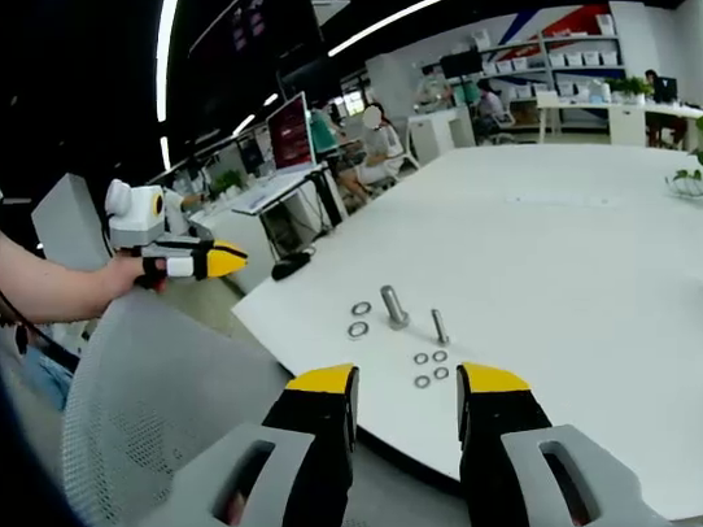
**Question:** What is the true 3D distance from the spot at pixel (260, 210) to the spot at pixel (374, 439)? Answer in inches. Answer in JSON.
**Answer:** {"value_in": 25.3}

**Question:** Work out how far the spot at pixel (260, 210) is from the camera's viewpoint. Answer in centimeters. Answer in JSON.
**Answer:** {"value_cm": 73.3}

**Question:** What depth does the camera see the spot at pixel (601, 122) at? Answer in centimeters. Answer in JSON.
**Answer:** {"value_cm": 275.0}

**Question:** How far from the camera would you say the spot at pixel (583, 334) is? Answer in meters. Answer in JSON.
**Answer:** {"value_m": 0.235}

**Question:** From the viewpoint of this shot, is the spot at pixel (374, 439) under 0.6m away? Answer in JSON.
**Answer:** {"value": true}

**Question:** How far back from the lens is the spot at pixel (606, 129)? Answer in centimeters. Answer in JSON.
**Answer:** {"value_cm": 270.6}

